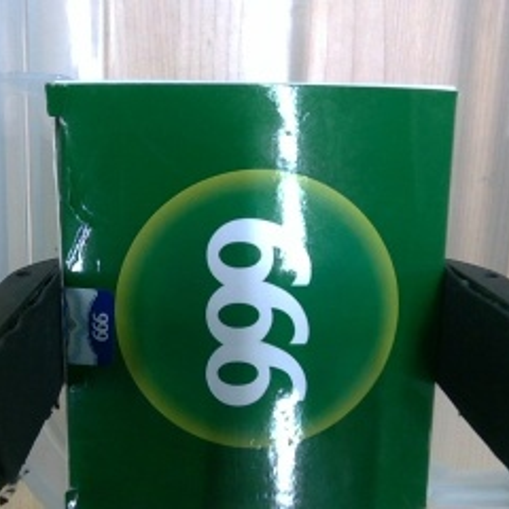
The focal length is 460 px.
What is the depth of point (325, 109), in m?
0.08
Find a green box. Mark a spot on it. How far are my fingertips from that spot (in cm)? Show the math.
Where the fingertips would meet: pixel (243, 281), depth: about 11.2 cm
Green box: pixel (251, 297), depth: about 8.3 cm
Forward = object depth - fingertip depth = 8.3 - 11.2 = -2.9 cm
Right of the fingertips: about -0.1 cm
Down from the fingertips: about 0.1 cm
Total distance = sqrt(forward^2 + right^2 + down^2) = sqrt((-2.9)^2 + (-0.1)^2 + 0.1^2) = 2.9 cm
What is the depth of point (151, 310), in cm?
8.4
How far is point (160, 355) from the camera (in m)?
0.09
